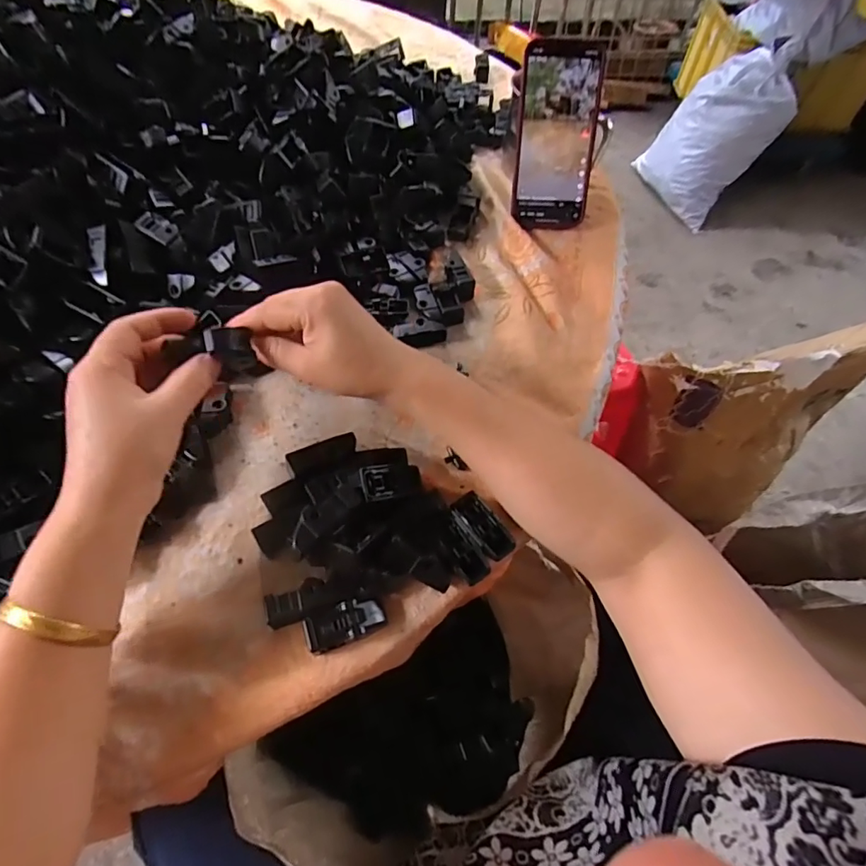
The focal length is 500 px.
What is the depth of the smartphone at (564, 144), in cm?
47.9
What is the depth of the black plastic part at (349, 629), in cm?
30.8
